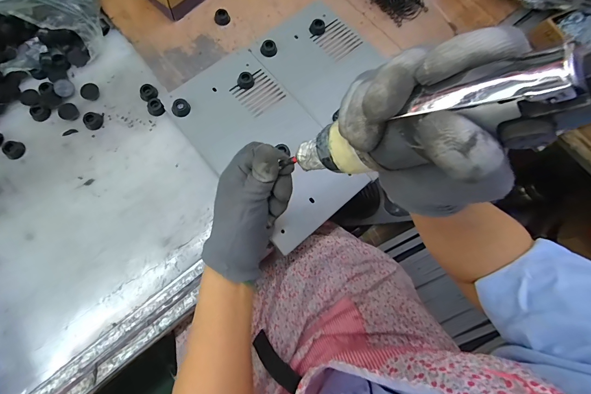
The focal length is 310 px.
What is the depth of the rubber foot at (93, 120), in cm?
44.0
